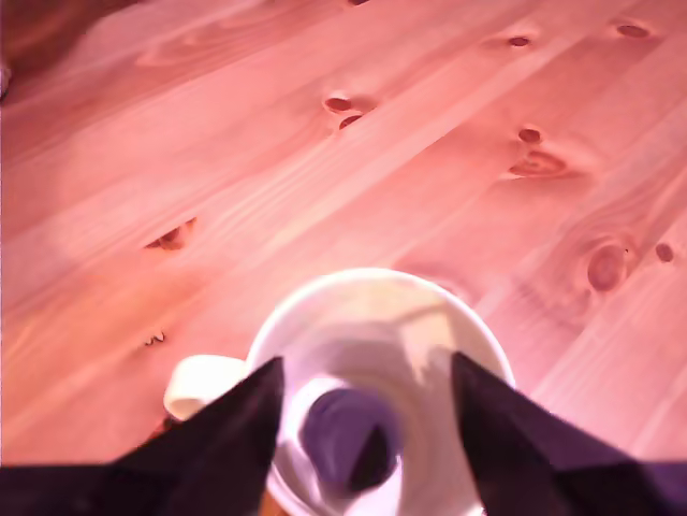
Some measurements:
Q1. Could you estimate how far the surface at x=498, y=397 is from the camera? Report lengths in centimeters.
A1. 9.9

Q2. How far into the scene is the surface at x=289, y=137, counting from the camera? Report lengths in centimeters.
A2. 30.6

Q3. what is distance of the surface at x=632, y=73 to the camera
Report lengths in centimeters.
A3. 37.4

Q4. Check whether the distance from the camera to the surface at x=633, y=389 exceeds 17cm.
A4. Yes

